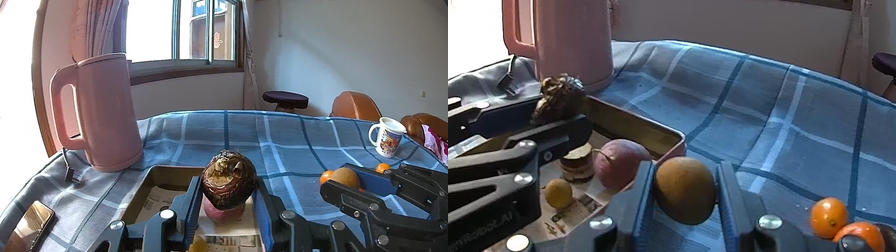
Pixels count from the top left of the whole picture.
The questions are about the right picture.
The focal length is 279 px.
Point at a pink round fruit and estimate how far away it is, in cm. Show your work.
Position in the image: (621, 158)
Edges: (597, 180), (638, 143)
Apparent span = sqrt((638 - 597)**2 + (180 - 143)**2) = 55 px
Actual span ~ 4.8 cm
Depth = focal length * actual span / apparent span = 279 * 4.8 / 55 = 24.3 cm
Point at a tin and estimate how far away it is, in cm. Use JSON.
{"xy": [645, 127], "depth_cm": 28.5}
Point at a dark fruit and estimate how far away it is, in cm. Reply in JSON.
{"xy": [891, 240], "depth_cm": 16.1}
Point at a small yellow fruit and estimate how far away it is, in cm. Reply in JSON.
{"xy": [558, 192], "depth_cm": 21.2}
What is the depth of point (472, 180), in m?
0.087
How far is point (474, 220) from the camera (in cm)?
6.5
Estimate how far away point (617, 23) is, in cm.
117.2
